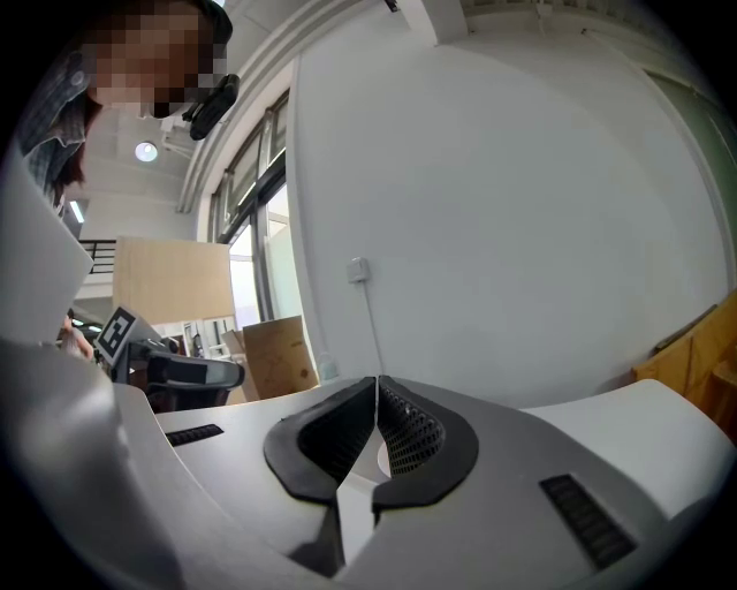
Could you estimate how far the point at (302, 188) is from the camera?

Depth: 84.8 cm.

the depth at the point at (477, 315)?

I'd estimate 49.2 cm.

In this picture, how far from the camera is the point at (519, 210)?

I'd say 40.7 cm.

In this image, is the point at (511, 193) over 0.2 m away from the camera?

Yes.

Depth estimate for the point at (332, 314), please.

77.4 cm or so.

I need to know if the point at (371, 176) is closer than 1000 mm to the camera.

Yes.

